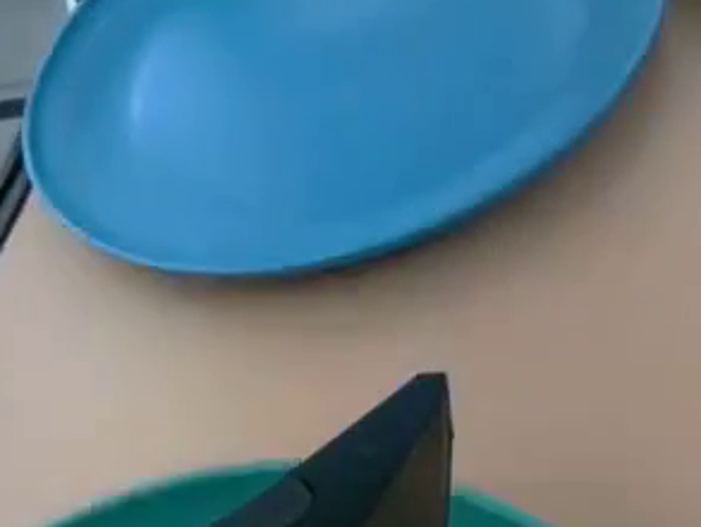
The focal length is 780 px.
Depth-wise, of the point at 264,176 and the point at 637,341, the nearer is the point at 637,341.
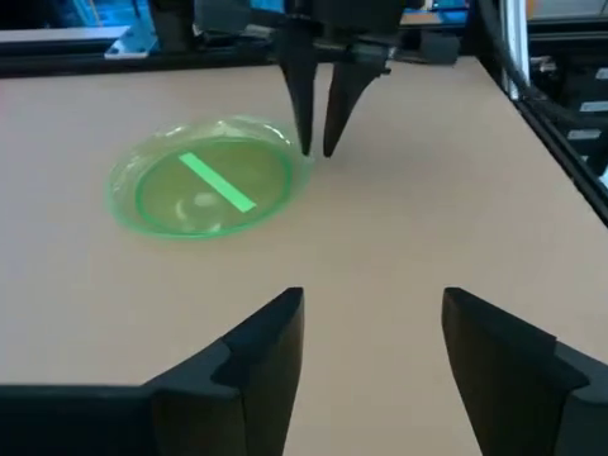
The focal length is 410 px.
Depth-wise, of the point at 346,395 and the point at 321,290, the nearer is the point at 346,395.
